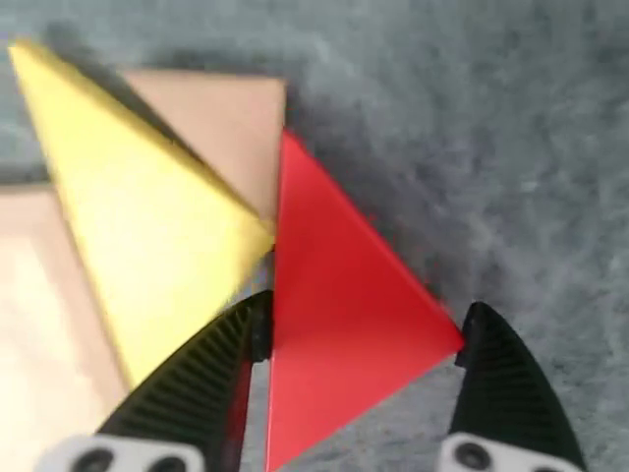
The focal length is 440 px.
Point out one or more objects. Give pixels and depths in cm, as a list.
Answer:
- yellow triangle [138,246]: 11.2 cm
- red triangle [334,334]: 11.5 cm

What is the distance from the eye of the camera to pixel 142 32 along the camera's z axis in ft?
0.333

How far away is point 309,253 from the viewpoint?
0.351 ft

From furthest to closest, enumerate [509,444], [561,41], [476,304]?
[476,304]
[561,41]
[509,444]

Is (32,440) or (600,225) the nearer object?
(600,225)

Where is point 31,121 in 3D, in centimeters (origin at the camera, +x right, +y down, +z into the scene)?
(-7.2, -2.8, 10.9)

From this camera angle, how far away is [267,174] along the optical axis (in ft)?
0.348

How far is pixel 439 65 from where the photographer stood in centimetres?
10.3

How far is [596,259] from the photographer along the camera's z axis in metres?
0.121

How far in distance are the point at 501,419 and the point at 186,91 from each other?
0.093 meters

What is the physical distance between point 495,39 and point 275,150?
0.056 meters

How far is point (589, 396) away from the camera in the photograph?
5.41 inches

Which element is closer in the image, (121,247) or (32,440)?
(121,247)

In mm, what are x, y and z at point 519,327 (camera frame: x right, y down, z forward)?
(57, 26, 129)

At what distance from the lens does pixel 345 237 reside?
0.345 ft

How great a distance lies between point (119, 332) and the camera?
12.2cm
